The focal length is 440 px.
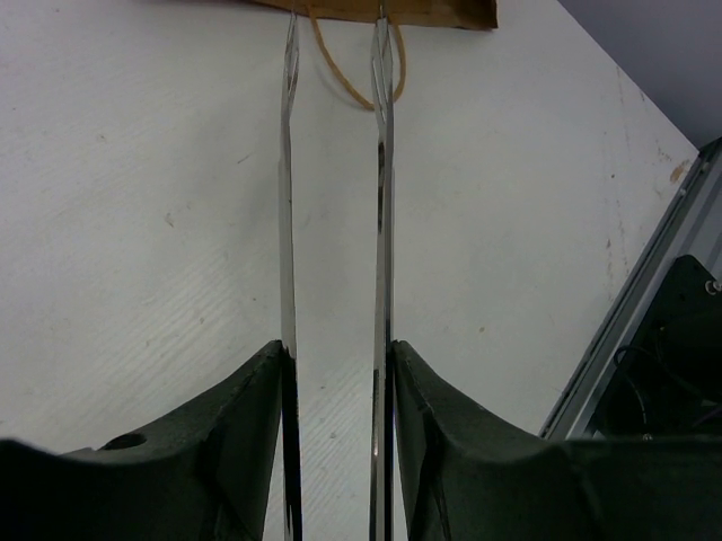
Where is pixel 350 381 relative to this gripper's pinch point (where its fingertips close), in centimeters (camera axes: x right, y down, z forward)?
(-0.3, 4.1, 12.0)

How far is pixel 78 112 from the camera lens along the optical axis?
26.0cm

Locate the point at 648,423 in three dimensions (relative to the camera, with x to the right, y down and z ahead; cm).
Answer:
(21.0, 11.2, 32.7)

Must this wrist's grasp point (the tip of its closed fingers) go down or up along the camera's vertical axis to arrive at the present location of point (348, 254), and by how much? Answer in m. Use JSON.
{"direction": "up", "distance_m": 0.038}

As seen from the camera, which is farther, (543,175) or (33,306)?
(543,175)

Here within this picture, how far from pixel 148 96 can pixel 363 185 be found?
0.494 feet

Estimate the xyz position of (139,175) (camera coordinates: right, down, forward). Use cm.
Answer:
(-13.7, -5.9, 26.2)

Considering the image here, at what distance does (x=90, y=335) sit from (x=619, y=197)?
1.424 ft

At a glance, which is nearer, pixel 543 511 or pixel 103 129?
pixel 543 511

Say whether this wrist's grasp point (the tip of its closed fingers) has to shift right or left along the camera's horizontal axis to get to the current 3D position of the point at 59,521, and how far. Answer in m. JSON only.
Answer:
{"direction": "left", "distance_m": 0.019}

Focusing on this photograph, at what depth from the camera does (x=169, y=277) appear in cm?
25.1

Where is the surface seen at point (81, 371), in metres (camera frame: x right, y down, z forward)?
(-0.146, 0.050, 0.223)

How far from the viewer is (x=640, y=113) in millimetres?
462

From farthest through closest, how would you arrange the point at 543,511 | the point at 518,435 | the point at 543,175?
the point at 543,175 > the point at 518,435 > the point at 543,511

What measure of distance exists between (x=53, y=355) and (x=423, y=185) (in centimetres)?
25.4

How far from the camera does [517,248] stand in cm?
34.6

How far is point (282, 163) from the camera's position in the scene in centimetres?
29.7

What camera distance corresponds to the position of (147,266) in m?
0.248

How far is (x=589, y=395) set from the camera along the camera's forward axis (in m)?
0.322

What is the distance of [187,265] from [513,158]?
275 mm

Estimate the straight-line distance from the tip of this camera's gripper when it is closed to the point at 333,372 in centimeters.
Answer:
12.4

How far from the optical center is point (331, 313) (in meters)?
0.277

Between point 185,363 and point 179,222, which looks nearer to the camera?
point 185,363

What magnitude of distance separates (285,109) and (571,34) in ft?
1.114

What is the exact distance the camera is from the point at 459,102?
1.219 ft

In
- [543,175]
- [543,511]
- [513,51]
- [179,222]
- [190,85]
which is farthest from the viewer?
[513,51]

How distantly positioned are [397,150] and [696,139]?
403 millimetres
